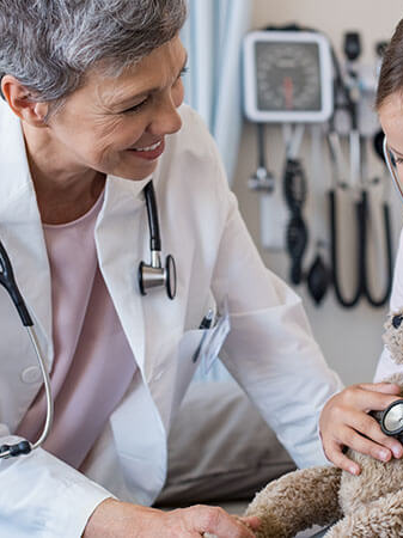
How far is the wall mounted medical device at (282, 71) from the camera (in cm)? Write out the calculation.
Endpoints: (287, 30), (287, 123)
Actual size ≈ 23.9 cm
Apparent size = 123 − 30 = 93 px
Focal length ≈ 860 px
Depth = focal length × actual size ÷ apparent size = 860 × 23.9 ÷ 93 = 221.0 cm
